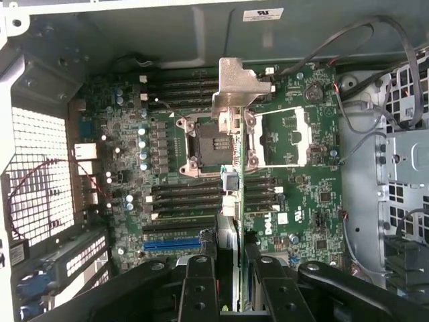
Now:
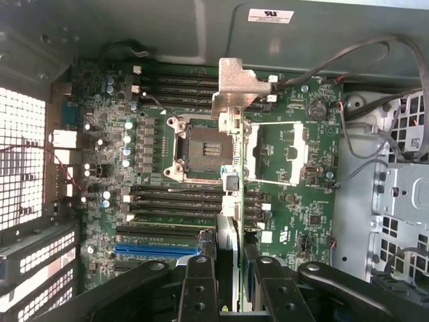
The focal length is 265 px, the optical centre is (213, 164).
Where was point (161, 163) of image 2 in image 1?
[175, 162]
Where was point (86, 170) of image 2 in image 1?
[108, 177]
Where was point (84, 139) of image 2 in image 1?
[102, 150]
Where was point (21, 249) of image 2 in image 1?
[63, 255]
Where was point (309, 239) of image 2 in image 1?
[322, 215]
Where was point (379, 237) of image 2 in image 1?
[387, 205]
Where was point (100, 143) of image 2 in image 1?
[117, 151]
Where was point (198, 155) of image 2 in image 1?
[209, 151]
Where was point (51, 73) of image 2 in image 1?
[69, 92]
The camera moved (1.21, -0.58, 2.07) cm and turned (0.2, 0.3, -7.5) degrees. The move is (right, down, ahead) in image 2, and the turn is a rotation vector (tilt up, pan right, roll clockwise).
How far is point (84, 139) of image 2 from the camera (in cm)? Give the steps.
Same point in image 1: (102, 150)
Lens distortion: small
Corrected for the turn = (102, 150) rotated by (-0.2, -0.3, 7.5) degrees = (103, 136)
Parallax in x = 103 - 84 = 19 px
Pixels from centre = 103 - 213 = -110 px
Depth = (focal length * move right - pixels from centre * move ahead) / parallax = (265 * 1.21 - (-110) * 2.07) / 19 = (320.65 - (-227.7)) / 19 = 548.35 / 19 = 28.9 cm
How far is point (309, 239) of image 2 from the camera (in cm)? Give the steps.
Same point in image 1: (322, 215)
Lens distortion: small
Corrected for the turn = (322, 215) rotated by (-0.2, -0.3, 7.5) degrees = (313, 230)
Parallax in y = 230 - 239 = -9 px, too small to triangulate
Depth: about 29.9 cm
